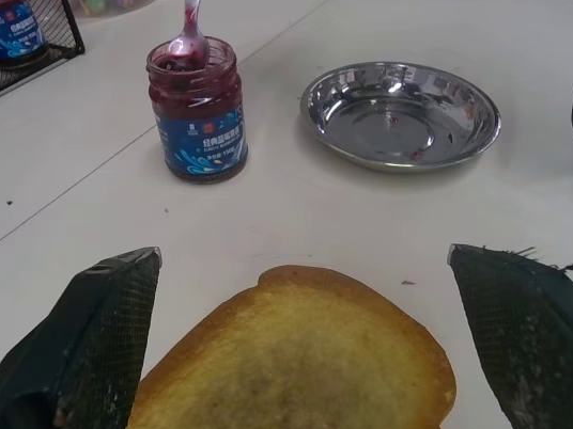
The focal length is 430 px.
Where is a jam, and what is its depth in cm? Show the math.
Pixel: (197, 102)
Opposite edges: (156, 116), (242, 106)
Apparent size = sqrt((242 - 156)^2 + (116 - 106)^2) = 87 px
Actual size ≈ 5.3 cm
Distance = focal length * actual size / apparent size = 430 * 5.3 / 87 = 26.2 cm
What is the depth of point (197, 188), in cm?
28.7
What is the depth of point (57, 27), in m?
0.478
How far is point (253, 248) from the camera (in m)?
0.247
